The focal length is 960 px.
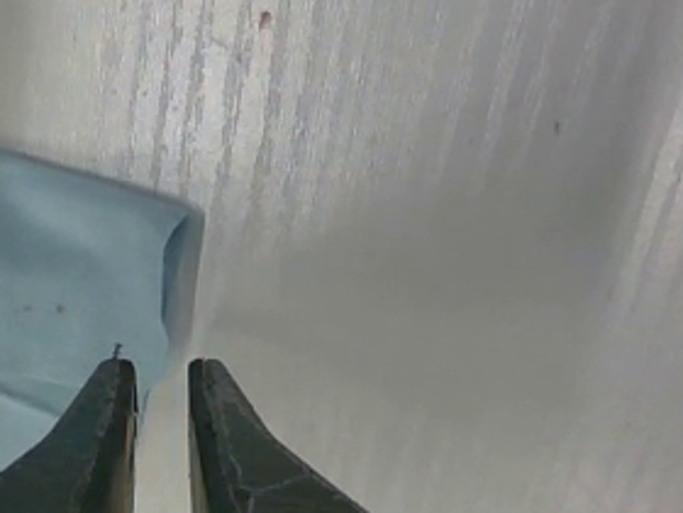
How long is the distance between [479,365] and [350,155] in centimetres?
3.9

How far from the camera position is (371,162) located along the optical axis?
0.493 feet

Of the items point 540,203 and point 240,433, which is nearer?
point 240,433

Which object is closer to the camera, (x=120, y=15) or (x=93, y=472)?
(x=93, y=472)

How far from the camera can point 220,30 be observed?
0.491ft

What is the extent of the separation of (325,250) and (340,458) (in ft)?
0.121

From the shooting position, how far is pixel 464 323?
0.505 ft

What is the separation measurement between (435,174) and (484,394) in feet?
0.118

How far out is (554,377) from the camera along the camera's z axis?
0.153 metres

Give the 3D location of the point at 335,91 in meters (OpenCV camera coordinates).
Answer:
(-0.001, -0.025, 0.148)

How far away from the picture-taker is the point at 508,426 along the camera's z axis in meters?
0.157

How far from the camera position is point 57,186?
0.163m

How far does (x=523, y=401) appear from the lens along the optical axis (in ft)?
0.510

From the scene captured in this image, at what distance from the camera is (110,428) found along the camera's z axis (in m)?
0.108

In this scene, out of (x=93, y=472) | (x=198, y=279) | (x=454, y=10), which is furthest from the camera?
(x=198, y=279)

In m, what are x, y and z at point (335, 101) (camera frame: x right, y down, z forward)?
(-0.001, -0.024, 0.149)

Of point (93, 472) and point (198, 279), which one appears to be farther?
point (198, 279)

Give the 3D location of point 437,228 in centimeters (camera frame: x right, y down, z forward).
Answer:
(1.4, -0.4, 15.1)

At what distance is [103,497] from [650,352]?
90 millimetres

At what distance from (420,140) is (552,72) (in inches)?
0.81

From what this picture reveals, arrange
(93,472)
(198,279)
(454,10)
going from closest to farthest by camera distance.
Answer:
1. (93,472)
2. (454,10)
3. (198,279)

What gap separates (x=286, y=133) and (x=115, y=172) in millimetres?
31

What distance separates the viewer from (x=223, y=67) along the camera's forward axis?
15.1 centimetres
